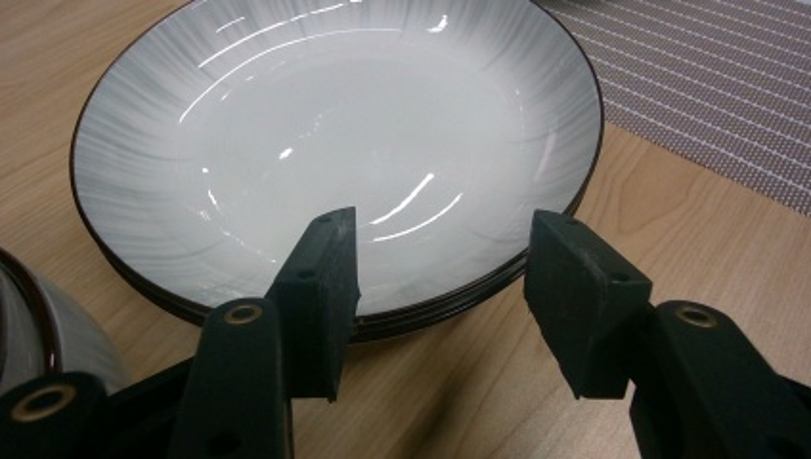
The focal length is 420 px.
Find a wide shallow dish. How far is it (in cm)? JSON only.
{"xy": [282, 109], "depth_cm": 18.0}
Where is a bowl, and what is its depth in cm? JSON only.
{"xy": [54, 341], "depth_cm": 7.5}
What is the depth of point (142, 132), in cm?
15.7
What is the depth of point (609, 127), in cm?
18.5
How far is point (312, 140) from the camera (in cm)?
17.1
